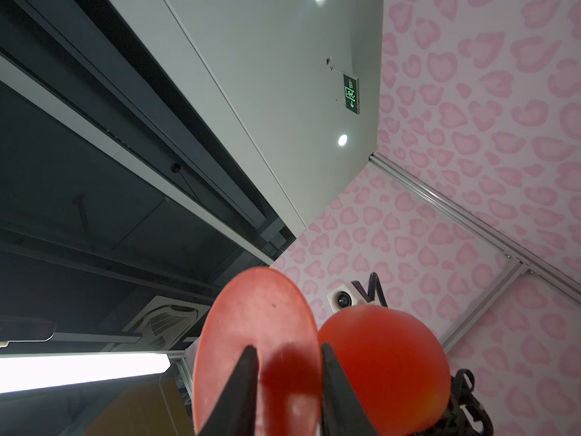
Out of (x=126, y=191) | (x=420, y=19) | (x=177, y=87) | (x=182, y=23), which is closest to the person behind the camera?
(x=420, y=19)

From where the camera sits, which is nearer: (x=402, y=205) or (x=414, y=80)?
(x=414, y=80)

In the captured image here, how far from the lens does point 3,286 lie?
1943 mm

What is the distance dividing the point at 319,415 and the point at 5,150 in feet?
8.722

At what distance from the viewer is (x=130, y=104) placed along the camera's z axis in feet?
5.685

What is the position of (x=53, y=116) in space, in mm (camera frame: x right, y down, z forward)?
(-1130, -452, 1129)

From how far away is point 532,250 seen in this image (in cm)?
69.0

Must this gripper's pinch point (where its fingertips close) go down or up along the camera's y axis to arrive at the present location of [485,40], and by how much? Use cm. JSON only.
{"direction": "up", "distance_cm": 35.5}

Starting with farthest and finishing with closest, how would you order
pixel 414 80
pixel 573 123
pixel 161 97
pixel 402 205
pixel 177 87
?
pixel 161 97 → pixel 177 87 → pixel 402 205 → pixel 414 80 → pixel 573 123

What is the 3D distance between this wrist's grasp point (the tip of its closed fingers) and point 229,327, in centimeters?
2.8

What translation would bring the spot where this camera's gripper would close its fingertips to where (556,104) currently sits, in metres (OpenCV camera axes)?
(0.465, -0.236, 0.345)

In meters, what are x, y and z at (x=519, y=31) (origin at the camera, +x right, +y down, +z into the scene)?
(0.376, -0.288, 0.414)

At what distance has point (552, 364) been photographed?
62.9 centimetres

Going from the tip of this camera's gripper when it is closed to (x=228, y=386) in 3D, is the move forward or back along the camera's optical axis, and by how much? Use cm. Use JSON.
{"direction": "back", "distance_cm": 2.3}

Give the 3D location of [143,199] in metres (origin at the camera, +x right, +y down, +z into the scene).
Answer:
(-1.560, -0.180, 2.532)

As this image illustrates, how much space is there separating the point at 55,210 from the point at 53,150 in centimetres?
53.4

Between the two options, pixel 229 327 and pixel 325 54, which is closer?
pixel 229 327

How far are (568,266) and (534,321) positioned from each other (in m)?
0.156

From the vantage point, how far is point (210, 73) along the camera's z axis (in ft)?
4.906

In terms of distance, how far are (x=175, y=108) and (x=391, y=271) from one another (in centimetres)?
196.1

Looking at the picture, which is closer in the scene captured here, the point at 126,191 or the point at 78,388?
the point at 78,388

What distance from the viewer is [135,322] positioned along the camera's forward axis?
2387 millimetres

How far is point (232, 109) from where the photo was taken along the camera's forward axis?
1.722 m

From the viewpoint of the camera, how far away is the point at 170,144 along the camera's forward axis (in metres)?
2.074

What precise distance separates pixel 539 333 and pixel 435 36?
74.3cm

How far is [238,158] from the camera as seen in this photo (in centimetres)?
201.6

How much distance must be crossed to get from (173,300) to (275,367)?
9.364 ft
